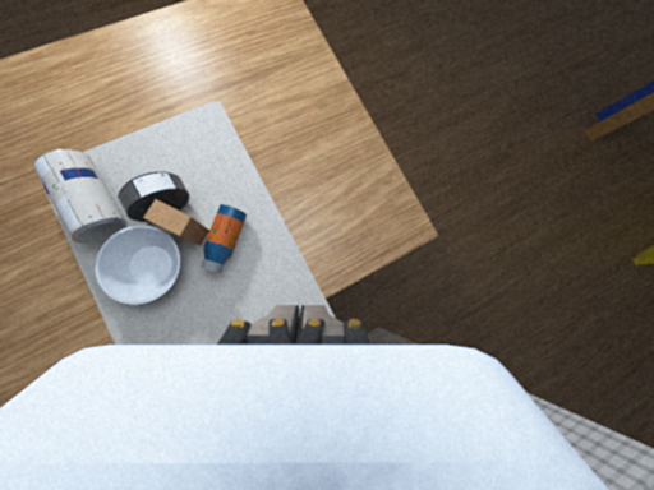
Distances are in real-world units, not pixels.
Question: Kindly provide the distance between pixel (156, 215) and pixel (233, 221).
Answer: 9.7 cm

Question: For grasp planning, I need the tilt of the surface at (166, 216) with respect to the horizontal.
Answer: 0 degrees

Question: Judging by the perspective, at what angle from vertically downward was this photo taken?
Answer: 11 degrees

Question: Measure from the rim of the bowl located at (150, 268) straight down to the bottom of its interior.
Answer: 3.5 cm

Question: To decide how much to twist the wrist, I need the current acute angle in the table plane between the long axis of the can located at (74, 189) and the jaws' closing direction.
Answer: 58 degrees

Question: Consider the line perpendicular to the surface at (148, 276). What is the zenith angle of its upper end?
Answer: 0 degrees

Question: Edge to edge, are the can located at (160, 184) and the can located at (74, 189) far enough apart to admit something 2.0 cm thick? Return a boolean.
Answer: False

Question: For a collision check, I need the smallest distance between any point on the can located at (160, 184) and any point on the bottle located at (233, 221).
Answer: 4.5 cm

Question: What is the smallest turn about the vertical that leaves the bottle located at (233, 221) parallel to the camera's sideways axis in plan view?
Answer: 73 degrees

